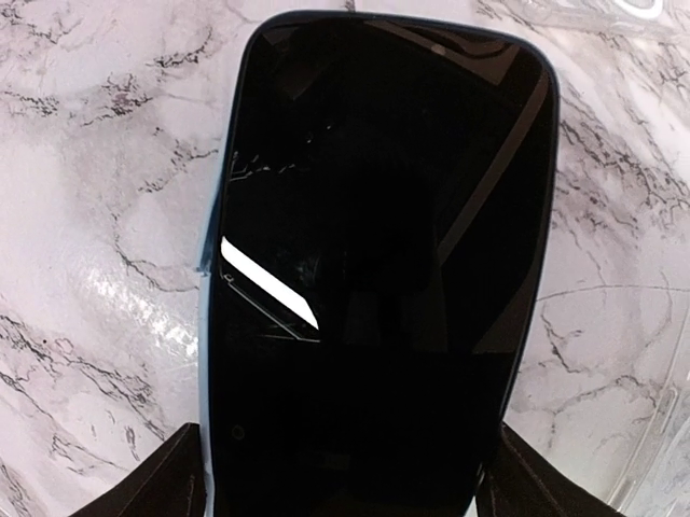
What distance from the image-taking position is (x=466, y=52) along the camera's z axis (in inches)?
3.45

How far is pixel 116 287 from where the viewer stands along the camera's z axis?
3.66 inches

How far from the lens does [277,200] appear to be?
0.088 m

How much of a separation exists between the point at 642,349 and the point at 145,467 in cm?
16.0

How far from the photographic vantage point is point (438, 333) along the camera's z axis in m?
0.091

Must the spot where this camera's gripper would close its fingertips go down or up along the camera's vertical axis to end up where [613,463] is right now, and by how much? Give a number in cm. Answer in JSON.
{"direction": "down", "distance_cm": 3.4}

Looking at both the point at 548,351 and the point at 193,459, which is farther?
the point at 548,351

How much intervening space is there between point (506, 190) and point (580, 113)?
0.148 ft

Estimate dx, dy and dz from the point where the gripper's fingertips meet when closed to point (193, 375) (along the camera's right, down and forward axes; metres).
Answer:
(-0.041, -0.018, 0.002)

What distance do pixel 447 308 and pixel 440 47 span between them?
0.070 meters

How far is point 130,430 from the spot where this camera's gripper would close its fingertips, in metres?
0.066

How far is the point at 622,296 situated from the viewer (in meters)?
0.101

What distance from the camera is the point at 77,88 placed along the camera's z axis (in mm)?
88

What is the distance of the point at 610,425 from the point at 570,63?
0.132 meters

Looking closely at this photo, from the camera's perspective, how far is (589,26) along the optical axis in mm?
95

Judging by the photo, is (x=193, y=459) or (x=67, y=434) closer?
(x=193, y=459)

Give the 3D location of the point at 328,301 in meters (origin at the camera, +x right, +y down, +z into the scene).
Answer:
(-0.002, 0.011, 0.090)

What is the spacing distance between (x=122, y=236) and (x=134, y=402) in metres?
0.050

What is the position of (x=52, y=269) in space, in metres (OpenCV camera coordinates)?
(-0.087, 0.004, 0.091)

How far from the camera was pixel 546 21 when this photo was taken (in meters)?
0.094

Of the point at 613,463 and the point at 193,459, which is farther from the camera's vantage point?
the point at 613,463

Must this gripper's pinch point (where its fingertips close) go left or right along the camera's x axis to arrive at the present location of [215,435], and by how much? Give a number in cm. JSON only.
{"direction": "left", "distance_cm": 3.2}

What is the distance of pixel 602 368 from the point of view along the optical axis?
4.04 inches

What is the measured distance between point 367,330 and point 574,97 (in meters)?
0.099

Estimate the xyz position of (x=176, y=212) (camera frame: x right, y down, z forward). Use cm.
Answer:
(-4.3, -1.2, 9.3)
